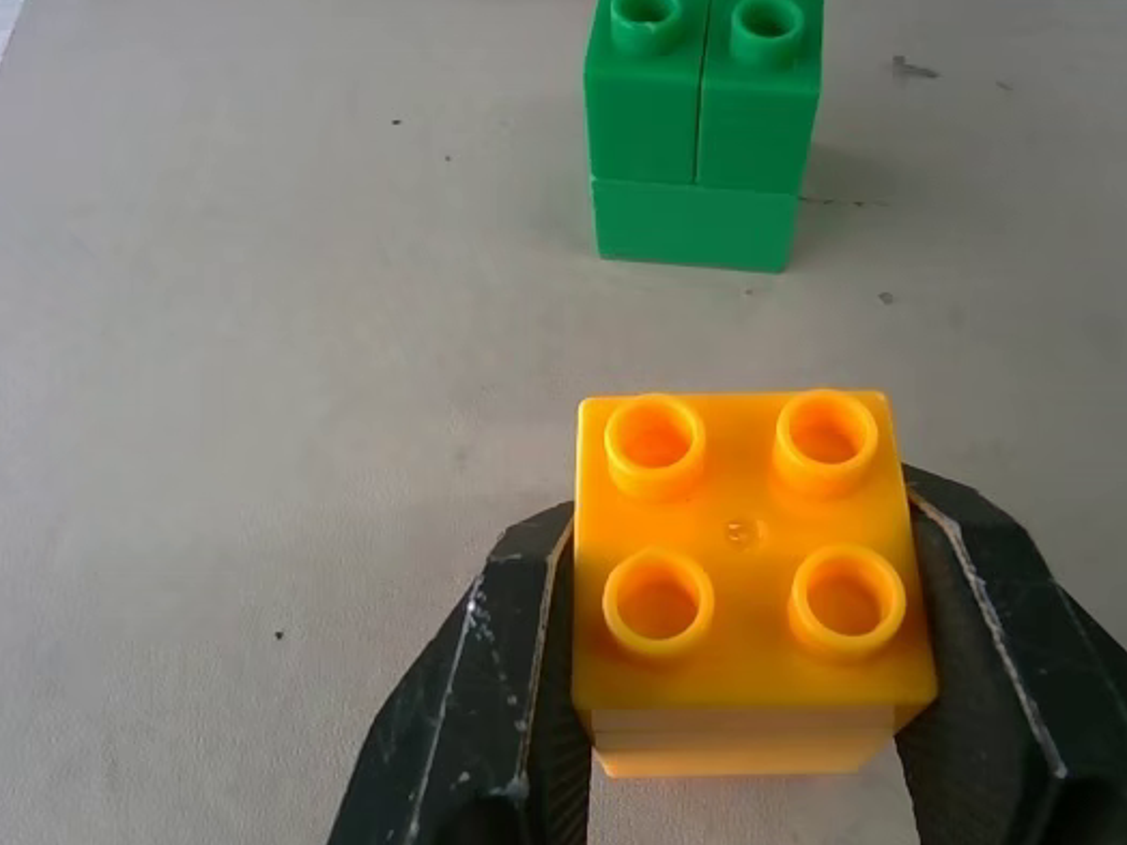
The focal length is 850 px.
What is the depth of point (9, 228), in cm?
15.1
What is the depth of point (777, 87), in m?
0.111
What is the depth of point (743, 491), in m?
0.084
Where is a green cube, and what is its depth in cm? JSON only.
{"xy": [700, 104], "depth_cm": 11.4}
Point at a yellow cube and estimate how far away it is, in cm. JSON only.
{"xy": [743, 577], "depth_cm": 8.0}
